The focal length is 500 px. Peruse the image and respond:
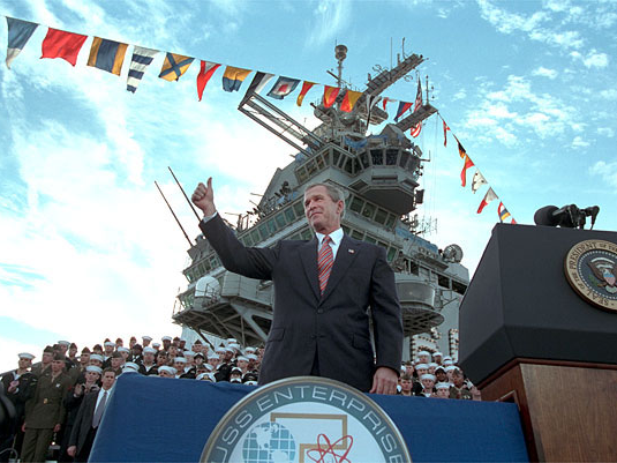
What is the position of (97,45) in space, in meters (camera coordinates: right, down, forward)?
(-5.23, -4.60, 12.53)

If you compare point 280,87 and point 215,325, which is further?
point 215,325

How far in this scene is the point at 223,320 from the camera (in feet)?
85.0

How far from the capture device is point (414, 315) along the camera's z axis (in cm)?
2428

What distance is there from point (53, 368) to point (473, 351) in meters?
7.81

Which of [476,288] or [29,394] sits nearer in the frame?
[476,288]

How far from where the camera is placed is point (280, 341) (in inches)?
89.4

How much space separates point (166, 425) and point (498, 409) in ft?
3.73

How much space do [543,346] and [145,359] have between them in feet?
32.6

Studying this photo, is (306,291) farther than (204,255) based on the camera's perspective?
No

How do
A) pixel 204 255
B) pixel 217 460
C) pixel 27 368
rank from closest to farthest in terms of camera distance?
pixel 217 460, pixel 27 368, pixel 204 255

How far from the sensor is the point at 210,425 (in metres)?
1.56

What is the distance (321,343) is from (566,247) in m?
1.09

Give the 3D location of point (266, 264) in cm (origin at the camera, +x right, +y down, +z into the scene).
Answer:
(-20, 16, 247)

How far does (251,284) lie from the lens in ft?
77.4

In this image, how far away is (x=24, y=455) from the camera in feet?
24.0

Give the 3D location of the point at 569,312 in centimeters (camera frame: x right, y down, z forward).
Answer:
(97, 30, 186)

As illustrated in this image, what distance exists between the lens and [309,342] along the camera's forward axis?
87.4 inches

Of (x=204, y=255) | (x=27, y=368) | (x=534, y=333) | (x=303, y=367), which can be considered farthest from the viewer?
(x=204, y=255)

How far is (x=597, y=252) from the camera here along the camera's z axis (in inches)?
78.2

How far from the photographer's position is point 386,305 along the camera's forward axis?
241 centimetres

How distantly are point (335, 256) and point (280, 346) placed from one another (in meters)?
0.52

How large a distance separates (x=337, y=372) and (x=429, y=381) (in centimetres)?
804
